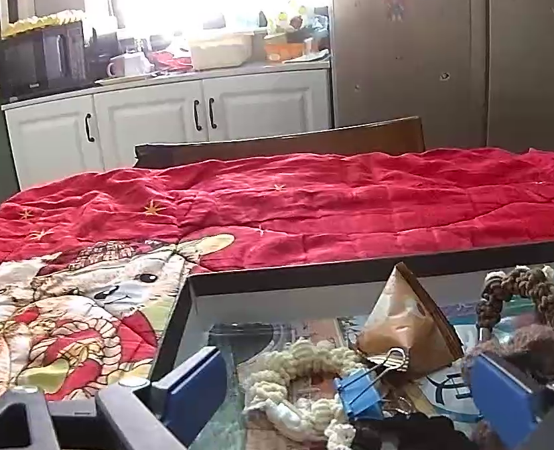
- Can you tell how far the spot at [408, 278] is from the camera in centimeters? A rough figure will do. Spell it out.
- twenty-five centimetres
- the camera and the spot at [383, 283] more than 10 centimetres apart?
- yes
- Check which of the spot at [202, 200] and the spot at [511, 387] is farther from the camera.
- the spot at [202, 200]
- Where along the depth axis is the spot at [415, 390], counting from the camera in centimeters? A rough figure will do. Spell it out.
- twenty-three centimetres
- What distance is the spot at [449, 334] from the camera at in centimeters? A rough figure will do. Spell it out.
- twenty-four centimetres
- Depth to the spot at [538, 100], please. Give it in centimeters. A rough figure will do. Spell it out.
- one hundred thirty-one centimetres
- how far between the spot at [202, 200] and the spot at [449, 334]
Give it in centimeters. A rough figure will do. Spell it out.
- thirty-three centimetres
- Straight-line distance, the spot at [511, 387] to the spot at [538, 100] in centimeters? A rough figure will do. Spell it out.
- one hundred forty-six centimetres
